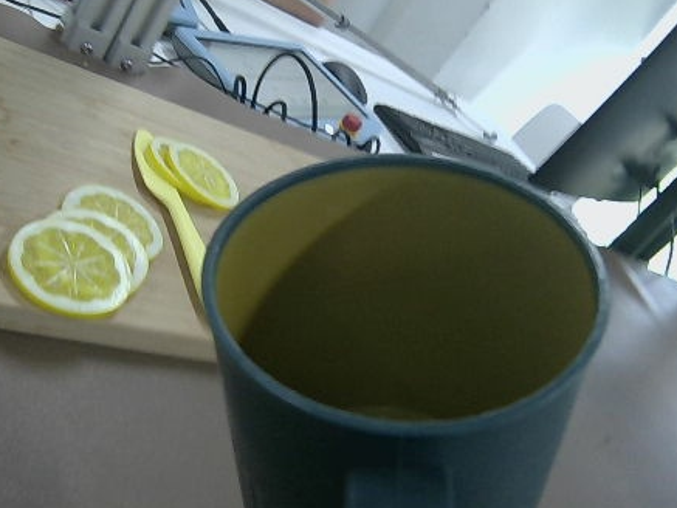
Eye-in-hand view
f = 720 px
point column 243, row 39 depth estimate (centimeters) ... 104.7
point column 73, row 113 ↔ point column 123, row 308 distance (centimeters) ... 16.7
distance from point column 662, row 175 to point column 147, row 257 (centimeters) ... 100.9
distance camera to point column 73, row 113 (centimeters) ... 45.6
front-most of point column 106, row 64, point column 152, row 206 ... point column 152, row 206
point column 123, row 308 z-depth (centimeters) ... 35.5
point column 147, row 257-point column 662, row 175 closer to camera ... point column 147, row 257
